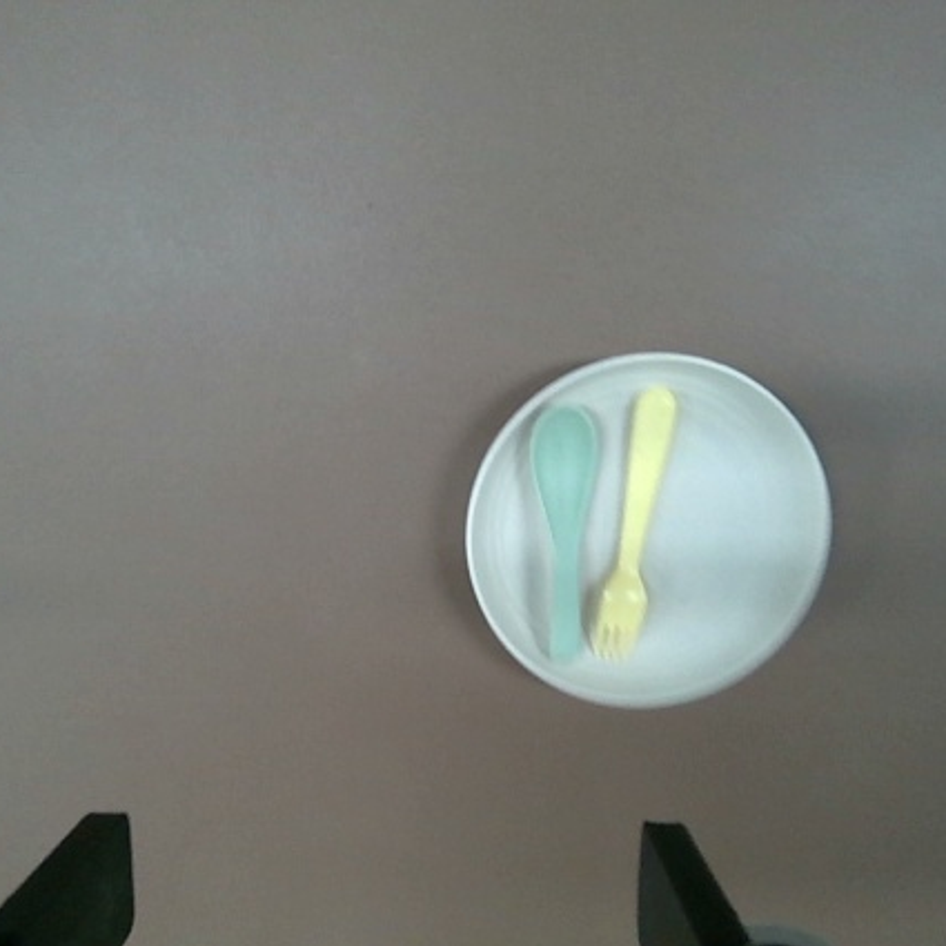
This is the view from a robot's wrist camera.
**Question:** State the up/down offset of the plate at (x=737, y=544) from the gripper's pointing line in the gripper's frame. Answer in millimeters. Digits only. Use signs: + is up.
**Answer:** +33

**Question:** Determine whether the fork at (x=653, y=412) is within 840mm of the end-effector fingertips.
**Answer:** yes

**Question:** Is the separation between the grey-green spoon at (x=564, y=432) and the tool tip below 460mm?
**Answer:** yes

**Question:** Along the gripper's pointing direction, would the plate lie beyond a 250mm advance?
**Answer:** yes

**Question:** Is the gripper more to the left than the plate is?
**Answer:** yes

